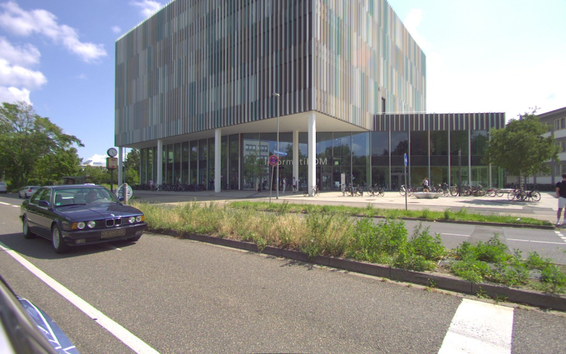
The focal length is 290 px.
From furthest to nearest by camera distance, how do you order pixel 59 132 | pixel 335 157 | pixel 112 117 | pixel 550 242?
pixel 59 132 > pixel 112 117 > pixel 335 157 > pixel 550 242

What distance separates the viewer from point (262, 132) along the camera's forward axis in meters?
39.5

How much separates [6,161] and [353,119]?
6521 cm

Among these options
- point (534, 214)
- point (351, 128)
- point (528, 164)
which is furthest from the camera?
point (351, 128)

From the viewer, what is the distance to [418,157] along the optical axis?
127ft

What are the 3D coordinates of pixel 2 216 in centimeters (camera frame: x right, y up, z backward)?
(-1281, -184, -1365)

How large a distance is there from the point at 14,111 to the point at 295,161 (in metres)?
53.9

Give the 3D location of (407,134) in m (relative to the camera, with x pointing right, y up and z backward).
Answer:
(17.16, 5.38, -39.15)

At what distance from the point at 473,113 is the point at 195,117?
3639 centimetres

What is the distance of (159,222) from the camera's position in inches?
333

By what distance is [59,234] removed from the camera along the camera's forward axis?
6.26 metres

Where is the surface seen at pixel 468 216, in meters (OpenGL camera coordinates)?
(7.54, -1.56, -11.68)

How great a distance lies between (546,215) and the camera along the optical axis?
1260 centimetres

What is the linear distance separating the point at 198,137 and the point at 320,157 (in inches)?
712

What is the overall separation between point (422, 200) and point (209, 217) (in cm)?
1835

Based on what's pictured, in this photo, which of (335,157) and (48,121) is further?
(48,121)

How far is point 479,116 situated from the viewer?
125ft

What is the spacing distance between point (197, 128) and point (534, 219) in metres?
36.2

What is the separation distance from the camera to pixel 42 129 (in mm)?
54358

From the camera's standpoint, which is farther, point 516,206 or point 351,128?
point 351,128

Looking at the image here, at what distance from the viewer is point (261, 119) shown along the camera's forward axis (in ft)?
106

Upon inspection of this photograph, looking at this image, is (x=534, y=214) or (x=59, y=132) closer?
(x=534, y=214)

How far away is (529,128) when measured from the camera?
1888 centimetres
